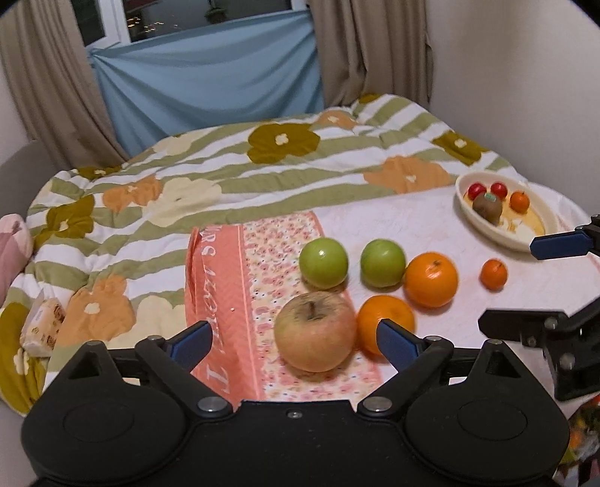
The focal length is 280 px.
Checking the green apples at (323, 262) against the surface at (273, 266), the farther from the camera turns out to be the surface at (273, 266).
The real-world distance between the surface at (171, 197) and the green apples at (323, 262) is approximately 715 mm.
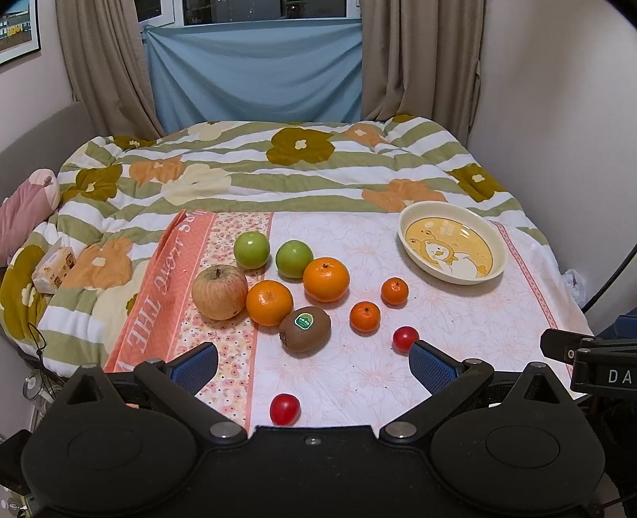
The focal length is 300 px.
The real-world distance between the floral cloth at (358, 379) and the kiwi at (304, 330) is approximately 85 mm.
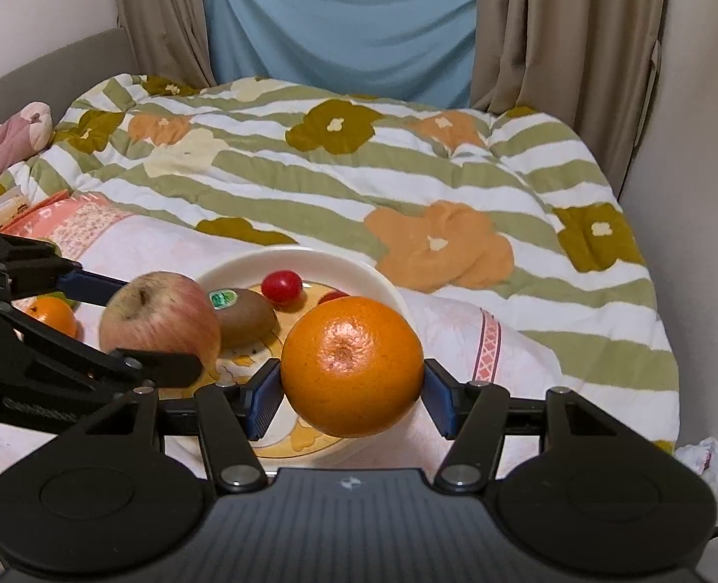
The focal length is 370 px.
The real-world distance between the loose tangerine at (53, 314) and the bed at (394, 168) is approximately 685 mm.
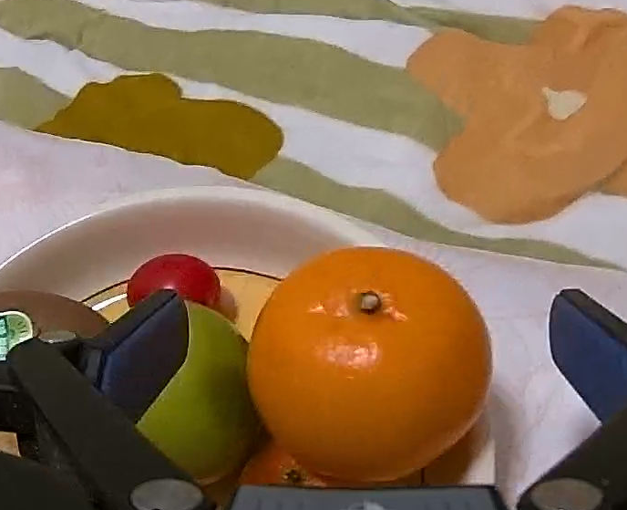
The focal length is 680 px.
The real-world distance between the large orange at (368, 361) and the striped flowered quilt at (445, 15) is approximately 541 mm.
